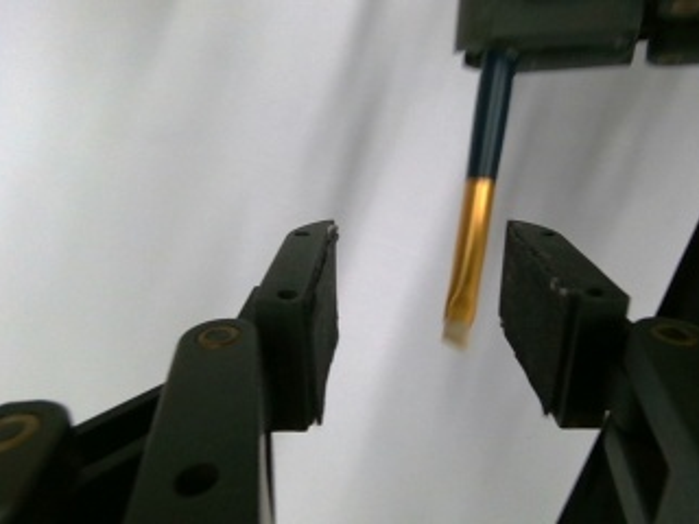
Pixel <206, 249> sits 19.4 cm from the camera.
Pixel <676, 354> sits 6.5 cm from the camera.
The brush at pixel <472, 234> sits 10.2 cm from the camera.
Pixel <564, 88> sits 18.6 cm from the camera.
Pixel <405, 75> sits 18.5 cm from the camera.
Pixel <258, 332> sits 8.1 cm from the camera.
